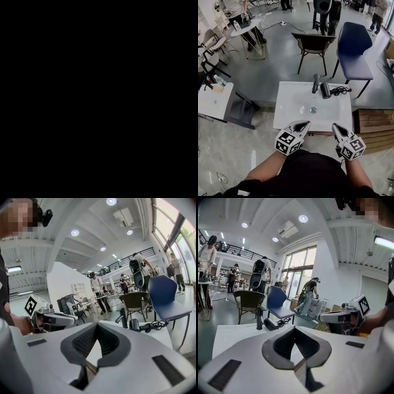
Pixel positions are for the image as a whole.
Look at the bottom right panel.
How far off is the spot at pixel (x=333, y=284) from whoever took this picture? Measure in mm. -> Roughly 2323 mm.
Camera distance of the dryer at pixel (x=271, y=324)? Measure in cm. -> Around 37.4 cm.
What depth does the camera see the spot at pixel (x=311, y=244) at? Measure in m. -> Looks like 3.343 m.
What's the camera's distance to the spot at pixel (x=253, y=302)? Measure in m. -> 0.741 m.
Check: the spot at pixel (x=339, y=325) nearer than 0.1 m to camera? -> No.
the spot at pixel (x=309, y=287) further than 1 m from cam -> Yes.
